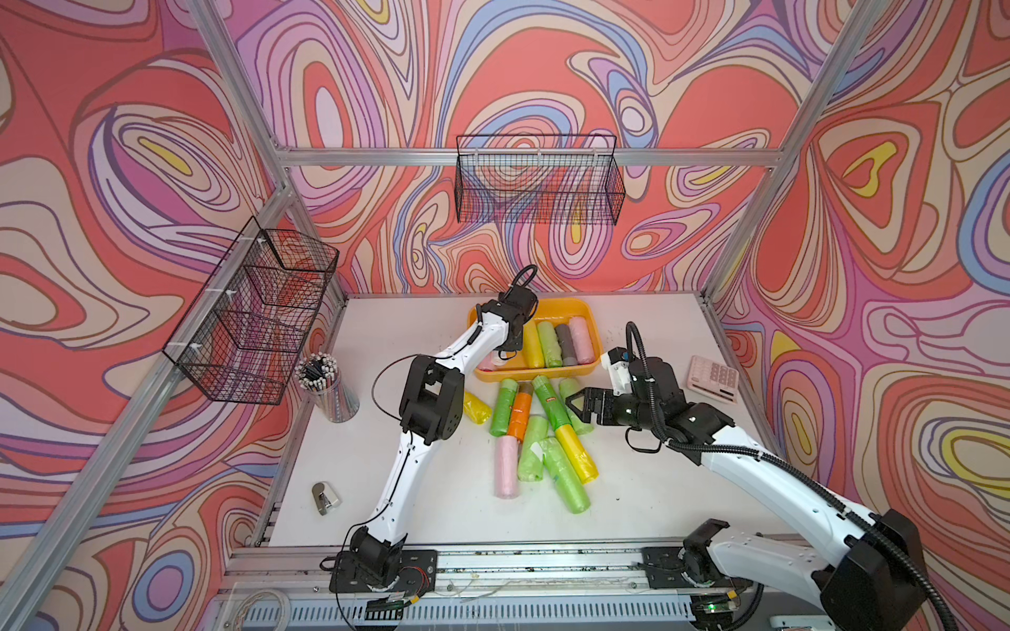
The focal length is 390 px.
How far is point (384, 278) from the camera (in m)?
1.213
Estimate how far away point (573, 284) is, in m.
1.249
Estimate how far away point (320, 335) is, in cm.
114.7
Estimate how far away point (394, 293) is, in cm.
125.0
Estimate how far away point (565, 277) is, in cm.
121.9
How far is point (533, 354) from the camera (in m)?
1.027
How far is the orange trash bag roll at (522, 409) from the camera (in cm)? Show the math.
Real span ~ 14.5 cm
Edges: (515, 437), (528, 381)
Span in pixels = sqrt((528 - 515)**2 + (437 - 381)**2) = 57 px
Depth = focal length * real span / span in pixels = 390 * 14.5 / 57 = 99.2 cm
